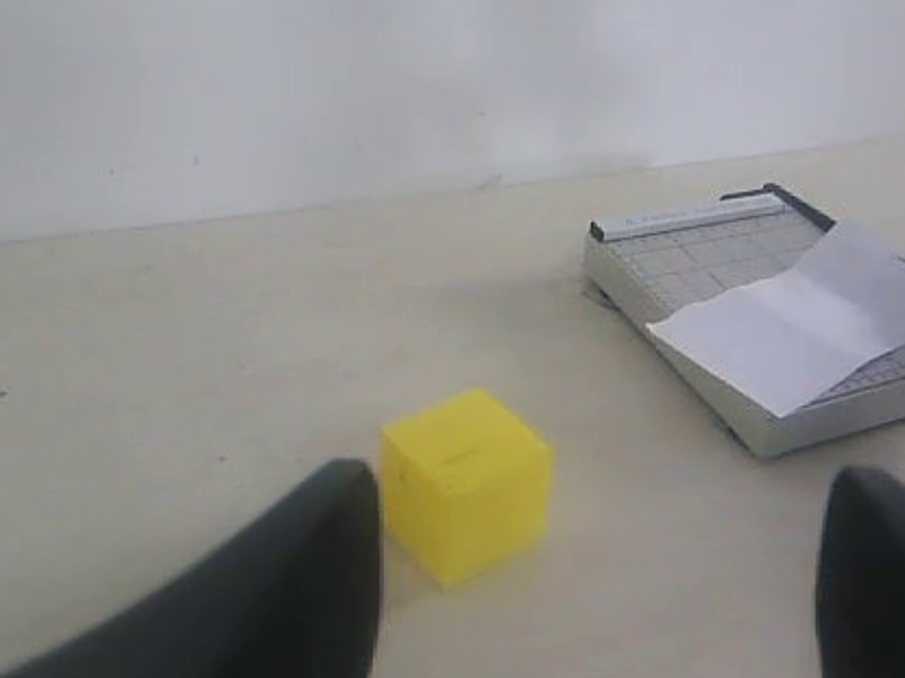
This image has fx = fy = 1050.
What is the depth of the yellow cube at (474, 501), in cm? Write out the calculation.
True size ≈ 8.5 cm
Opposite edges: (434, 405), (500, 562)
Size in pixels = √((500 - 434)² + (562 - 405)²) = 170 px
Depth = focal length × true size / size in pixels = 1050 × 8.5 / 170 = 52.5 cm
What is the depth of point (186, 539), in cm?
52.0
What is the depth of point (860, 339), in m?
0.671
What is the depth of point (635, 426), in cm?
63.3
